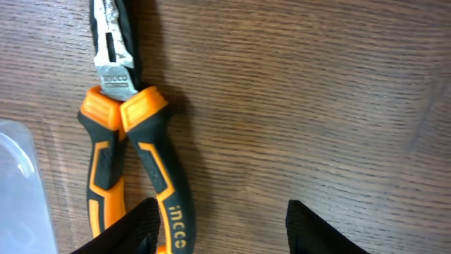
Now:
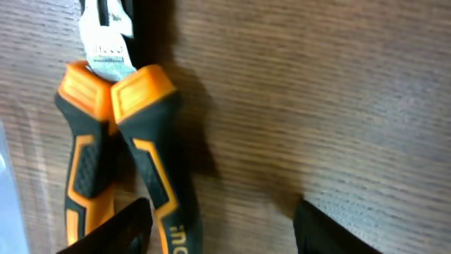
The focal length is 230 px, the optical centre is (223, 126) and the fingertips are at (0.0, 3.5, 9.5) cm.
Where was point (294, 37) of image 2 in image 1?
[254, 60]
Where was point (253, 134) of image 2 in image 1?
[229, 133]
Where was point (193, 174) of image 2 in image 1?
[184, 167]
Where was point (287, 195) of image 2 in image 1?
[259, 179]
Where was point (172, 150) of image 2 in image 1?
[168, 149]
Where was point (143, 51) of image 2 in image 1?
[140, 76]
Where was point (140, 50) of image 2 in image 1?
[139, 75]
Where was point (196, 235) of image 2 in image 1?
[190, 213]
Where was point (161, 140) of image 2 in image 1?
[159, 142]
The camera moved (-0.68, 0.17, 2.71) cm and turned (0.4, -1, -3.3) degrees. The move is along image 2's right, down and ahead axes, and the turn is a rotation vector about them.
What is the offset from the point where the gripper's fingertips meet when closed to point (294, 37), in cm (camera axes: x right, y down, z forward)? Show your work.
In image 1: (254, 60)
Lens distortion: small
Corrected for the turn = (254, 60) rotated by (-0.4, 1, 3.3) degrees = (262, 64)
Disparity in x = 262 - 294 = -32 px
Pixels from centre = 262 - 223 = 39 px
Depth = (focal length * move right - pixels from centre * move ahead) / disparity = (230 * (-0.68) - 39 * 2.71) / (-32) = (-156.4 - 105.69) / (-32) = -262.09 / (-32) = 8.2 cm
Right of the camera = (x - centre x) * depth / focal length = (294 - 223) * 8.2 / 230 = 2.5 cm
Down from the camera = (y - centre y) * depth / focal length = (37 - 126) * 8.2 / 230 = -3.2 cm
Offset = (right, down, depth) - fingertips = (2.5, -3.2, 8.2) - (0.0, 3.5, 9.5) = (2.5, -6.7, -1.3) cm
If I closed now, would that point be between the fingertips? no
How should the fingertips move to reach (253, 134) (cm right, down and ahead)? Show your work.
In image 1: (229, 133)
Lens distortion: small
Corrected for the turn = (229, 133) rotated by (-0.4, 1, 3.3) degrees = (233, 135)
Disparity in x = 233 - 253 = -20 px
Pixels from centre = 233 - 223 = 10 px
Depth = (focal length * move right - pixels from centre * move ahead) / disparity = (230 * (-0.68) - 10 * 2.71) / (-20) = (-156.4 - 27.1) / (-20) = -183.5 / (-20) = 9.2 cm
Right of the camera = (x - centre x) * depth / focal length = (253 - 223) * 9.2 / 230 = 1.2 cm
Down from the camera = (y - centre y) * depth / focal length = (134 - 126) * 9.2 / 230 = 0.3 cm
Offset = (right, down, depth) - fingertips = (1.2, 0.3, 9.2) - (0.0, 3.5, 9.5) = (1.2, -3.2, -0.3) cm
If I closed now, would that point be between the fingertips? no
